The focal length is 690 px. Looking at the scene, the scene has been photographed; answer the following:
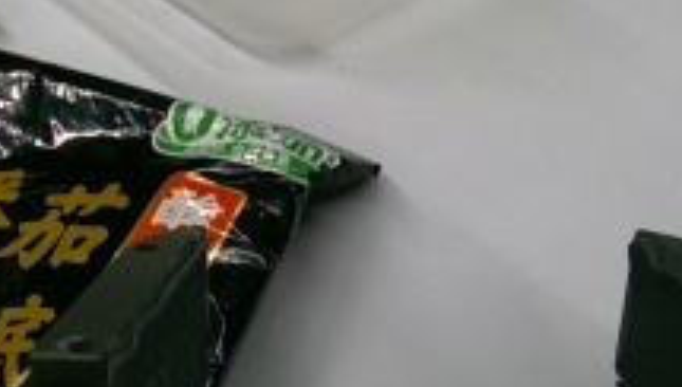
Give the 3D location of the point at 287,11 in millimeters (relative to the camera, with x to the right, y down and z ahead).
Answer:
(-16, -54, 208)

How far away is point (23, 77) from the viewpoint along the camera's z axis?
166 millimetres

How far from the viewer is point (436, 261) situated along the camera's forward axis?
167mm

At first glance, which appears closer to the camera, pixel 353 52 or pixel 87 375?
pixel 87 375

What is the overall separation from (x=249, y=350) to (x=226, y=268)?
0.029 m

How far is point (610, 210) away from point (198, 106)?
108 mm

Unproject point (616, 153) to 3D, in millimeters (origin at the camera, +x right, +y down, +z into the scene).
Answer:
(78, -11, 195)

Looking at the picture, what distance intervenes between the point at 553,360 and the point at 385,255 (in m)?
0.046

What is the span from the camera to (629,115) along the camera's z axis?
0.207 meters

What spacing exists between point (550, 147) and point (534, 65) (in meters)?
0.040

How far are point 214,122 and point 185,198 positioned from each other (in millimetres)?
24

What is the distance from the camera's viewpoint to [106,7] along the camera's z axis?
244mm

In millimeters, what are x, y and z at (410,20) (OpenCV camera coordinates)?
(24, -60, 241)

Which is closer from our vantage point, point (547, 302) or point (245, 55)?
point (547, 302)

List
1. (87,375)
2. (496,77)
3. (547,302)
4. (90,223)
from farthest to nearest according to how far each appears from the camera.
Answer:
(496,77)
(547,302)
(90,223)
(87,375)

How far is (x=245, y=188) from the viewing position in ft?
0.457

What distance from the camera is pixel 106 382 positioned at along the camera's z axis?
0.058 metres

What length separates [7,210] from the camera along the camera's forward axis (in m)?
0.144

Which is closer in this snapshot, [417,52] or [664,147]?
[664,147]

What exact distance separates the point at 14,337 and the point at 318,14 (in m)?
0.137

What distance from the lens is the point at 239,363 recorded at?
0.148 metres

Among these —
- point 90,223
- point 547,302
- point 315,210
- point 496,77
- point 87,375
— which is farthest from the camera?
point 496,77

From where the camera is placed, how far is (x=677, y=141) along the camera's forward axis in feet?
0.654
